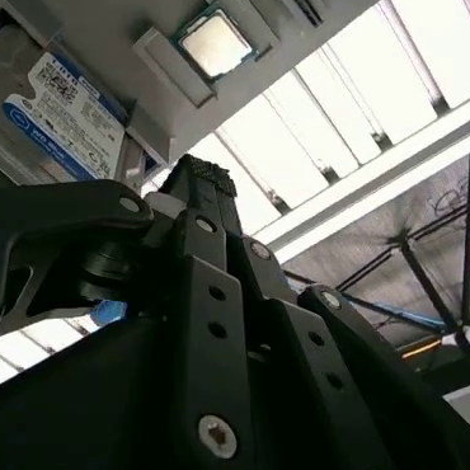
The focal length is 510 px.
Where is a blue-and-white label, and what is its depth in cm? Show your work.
Position in the image: (65, 118)
Edges: (31, 84), (117, 161)
Apparent size = sqrt((117 - 31)^2 + (161 - 84)^2) = 115 px
Actual size: about 5.5 cm
Depth = focal length * actual size / apparent size = 510 * 5.5 / 115 = 24.4 cm
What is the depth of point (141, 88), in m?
0.307
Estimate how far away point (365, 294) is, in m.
1.472
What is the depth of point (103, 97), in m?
0.293
